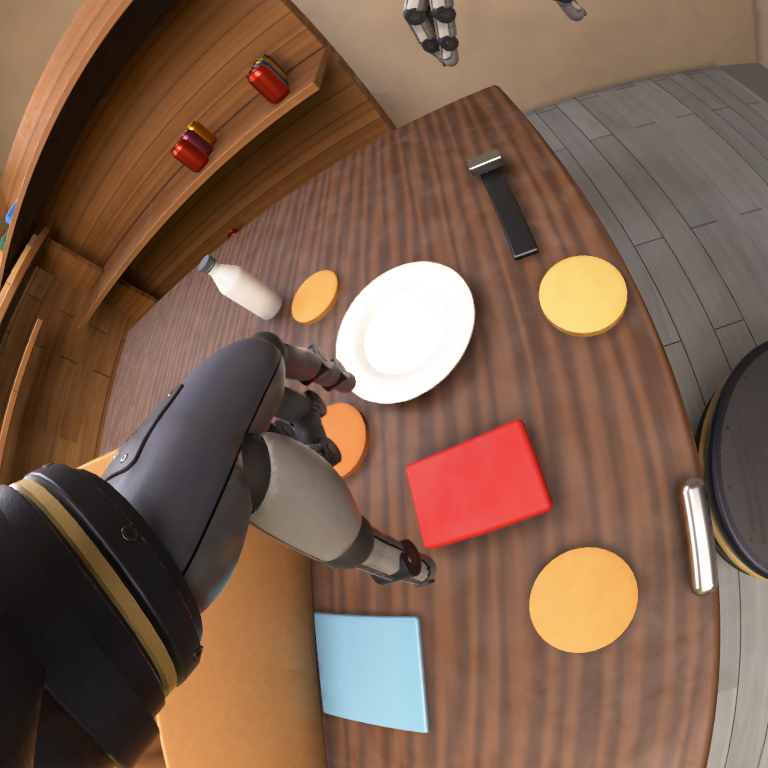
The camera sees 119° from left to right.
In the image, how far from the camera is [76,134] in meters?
0.77

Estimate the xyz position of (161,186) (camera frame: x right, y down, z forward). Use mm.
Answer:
(-875, -776, 1128)

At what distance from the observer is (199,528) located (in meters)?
0.07

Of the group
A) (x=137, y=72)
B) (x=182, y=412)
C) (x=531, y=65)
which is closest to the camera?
(x=182, y=412)

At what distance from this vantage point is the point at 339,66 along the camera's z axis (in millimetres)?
830

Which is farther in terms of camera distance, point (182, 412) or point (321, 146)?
point (321, 146)

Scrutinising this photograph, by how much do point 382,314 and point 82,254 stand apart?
1.82 meters

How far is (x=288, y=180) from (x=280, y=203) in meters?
0.60

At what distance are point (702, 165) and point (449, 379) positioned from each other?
1522 millimetres

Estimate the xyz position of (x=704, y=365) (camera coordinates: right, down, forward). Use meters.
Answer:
(0.892, -0.051, 0.759)

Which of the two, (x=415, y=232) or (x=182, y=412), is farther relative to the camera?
(x=415, y=232)

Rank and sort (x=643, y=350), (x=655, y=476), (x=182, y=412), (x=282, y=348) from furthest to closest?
(x=643, y=350) > (x=655, y=476) > (x=282, y=348) > (x=182, y=412)

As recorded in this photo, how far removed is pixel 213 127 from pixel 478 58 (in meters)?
1.21

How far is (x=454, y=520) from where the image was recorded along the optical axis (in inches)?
11.85

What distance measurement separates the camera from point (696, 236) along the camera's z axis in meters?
0.85

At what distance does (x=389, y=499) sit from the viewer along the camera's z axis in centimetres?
36.2

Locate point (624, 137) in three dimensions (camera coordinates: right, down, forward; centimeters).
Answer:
(103.0, -105.6, 110.0)

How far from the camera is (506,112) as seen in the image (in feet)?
1.55

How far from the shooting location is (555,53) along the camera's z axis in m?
1.11

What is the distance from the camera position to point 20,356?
1.09 meters

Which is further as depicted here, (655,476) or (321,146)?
(321,146)

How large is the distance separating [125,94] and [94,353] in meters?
1.23

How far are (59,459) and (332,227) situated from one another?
5.250ft
